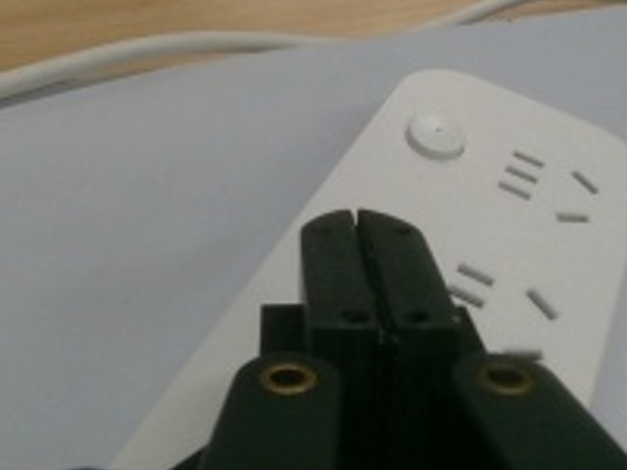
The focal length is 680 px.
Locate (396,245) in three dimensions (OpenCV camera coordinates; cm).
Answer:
(1.2, 0.2, 10.0)

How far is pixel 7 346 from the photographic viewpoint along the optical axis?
0.493 feet

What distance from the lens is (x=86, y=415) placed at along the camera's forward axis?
0.143 m

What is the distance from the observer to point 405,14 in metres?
0.304

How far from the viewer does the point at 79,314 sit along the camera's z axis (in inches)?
6.23

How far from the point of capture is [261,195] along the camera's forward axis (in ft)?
0.628

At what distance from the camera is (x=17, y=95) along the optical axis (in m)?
0.204

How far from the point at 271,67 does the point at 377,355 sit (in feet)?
0.547

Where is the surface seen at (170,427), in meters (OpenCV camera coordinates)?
(-0.023, 0.031, 0.108)

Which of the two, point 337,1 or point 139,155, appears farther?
point 337,1

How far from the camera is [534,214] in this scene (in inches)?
6.19

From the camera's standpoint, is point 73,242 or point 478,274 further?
point 73,242

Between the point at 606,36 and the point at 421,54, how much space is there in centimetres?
8.3

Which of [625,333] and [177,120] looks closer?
[625,333]

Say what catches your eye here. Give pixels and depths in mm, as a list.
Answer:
- round switch button [437,136]: 168 mm

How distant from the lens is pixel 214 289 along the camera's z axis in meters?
0.169

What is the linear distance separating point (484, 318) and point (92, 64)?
14.3 centimetres

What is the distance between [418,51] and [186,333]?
0.143 meters
